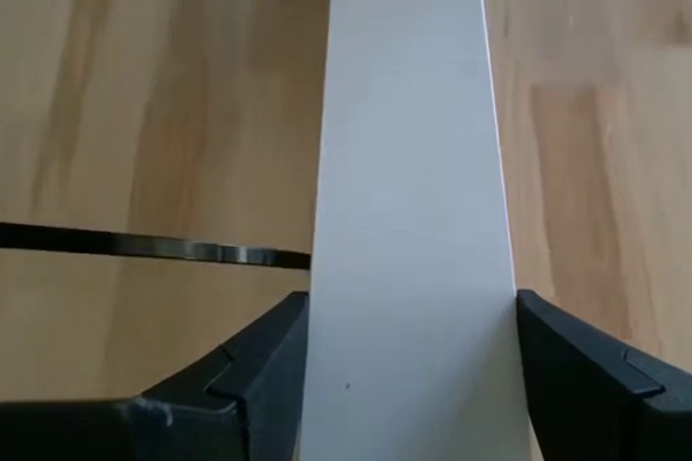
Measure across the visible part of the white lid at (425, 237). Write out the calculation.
True size ≈ 4.9 cm
Endpoints: (314, 237), (509, 237)
Size in pixels = 509 − 314 = 195 px
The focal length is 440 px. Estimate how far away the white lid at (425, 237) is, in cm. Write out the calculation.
Distance from the camera = focal length × true size ÷ size in pixels = 440 × 4.9 ÷ 195 = 11.1 cm
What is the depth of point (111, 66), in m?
0.211
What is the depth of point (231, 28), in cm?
21.7
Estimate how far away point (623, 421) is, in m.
0.062
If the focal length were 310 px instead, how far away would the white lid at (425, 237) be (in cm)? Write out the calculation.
Distance from the camera = focal length × true size ÷ size in pixels = 310 × 4.9 ÷ 195 = 7.8 cm
